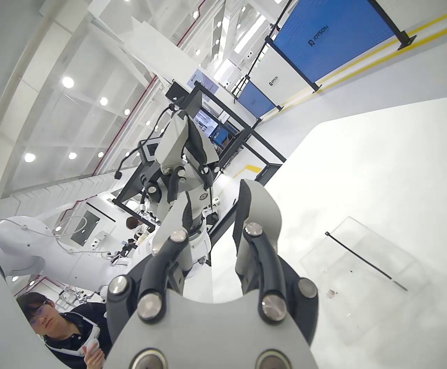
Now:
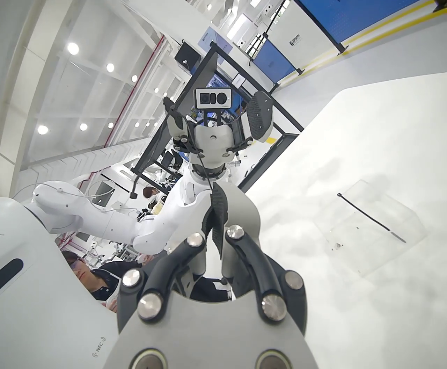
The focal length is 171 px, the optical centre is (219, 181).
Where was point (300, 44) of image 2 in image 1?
[278, 84]
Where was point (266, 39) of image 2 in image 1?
[248, 80]
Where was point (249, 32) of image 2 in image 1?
[234, 75]
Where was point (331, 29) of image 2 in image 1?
[307, 71]
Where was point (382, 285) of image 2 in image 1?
[383, 343]
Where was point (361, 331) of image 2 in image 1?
out of view
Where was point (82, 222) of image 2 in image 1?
[45, 265]
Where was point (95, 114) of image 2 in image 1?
[86, 144]
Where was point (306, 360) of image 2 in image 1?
on the gripper
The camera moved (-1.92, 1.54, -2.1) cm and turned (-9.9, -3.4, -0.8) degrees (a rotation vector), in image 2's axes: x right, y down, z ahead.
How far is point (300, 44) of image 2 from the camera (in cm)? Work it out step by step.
In image 1: (278, 84)
Lens distortion: too large to triangulate
Estimated depth ≈ 294.7 cm
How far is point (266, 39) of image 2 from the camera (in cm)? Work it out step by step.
In image 1: (248, 80)
Lens distortion: too large to triangulate
Estimated depth ≈ 330.1 cm
